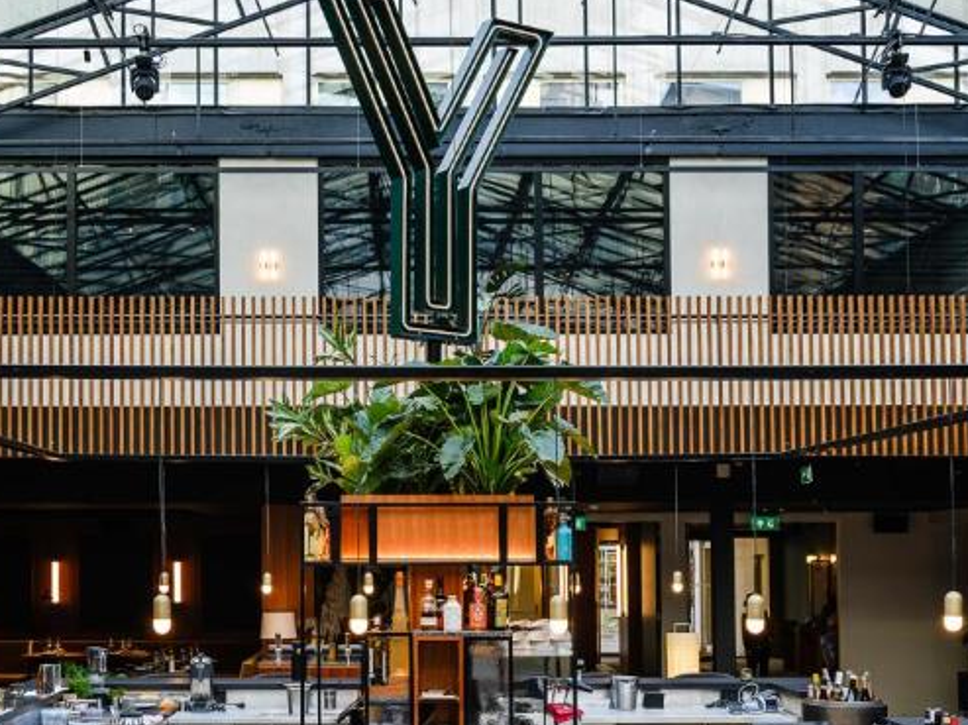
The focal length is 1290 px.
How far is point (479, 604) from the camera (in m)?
6.441
